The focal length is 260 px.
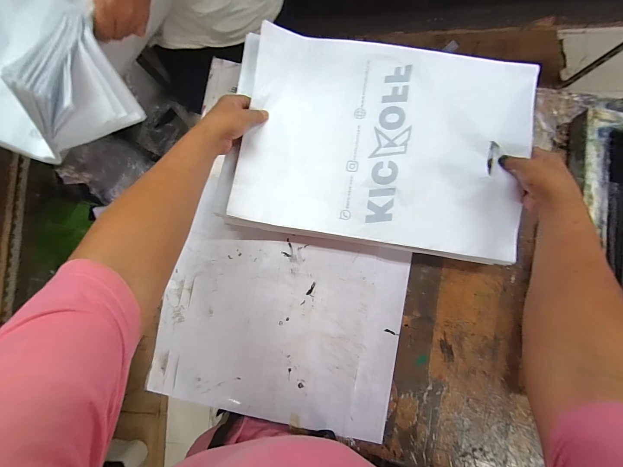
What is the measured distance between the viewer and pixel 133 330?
0.774 ft

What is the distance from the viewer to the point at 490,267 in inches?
19.62

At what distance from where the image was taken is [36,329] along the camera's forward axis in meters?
0.183

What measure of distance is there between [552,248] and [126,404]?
1.688 metres

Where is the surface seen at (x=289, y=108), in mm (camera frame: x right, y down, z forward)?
(-40, -227, 476)

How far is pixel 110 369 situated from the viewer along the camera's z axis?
203 millimetres

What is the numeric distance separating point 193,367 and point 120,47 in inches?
23.30

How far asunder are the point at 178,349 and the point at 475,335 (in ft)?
1.879

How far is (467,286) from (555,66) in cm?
154.3

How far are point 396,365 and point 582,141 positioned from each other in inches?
20.83

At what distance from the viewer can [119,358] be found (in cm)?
21.4

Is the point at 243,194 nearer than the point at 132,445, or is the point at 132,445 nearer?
the point at 243,194

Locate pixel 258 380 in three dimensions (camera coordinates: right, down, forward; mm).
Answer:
(-100, 278, 499)

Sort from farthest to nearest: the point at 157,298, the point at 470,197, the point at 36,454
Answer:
the point at 470,197 → the point at 157,298 → the point at 36,454

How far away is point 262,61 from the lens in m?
0.466

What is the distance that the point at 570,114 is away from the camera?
0.513 metres

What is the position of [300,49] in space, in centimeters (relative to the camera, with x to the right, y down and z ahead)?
(-2.1, -33.3, 47.5)

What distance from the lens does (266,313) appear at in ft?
1.670

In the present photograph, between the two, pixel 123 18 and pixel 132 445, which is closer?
pixel 123 18

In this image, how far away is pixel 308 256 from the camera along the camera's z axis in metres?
0.512

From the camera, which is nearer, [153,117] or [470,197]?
[470,197]

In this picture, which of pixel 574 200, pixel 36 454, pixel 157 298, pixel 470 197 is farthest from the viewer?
pixel 470 197

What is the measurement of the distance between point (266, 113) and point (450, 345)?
0.550 meters
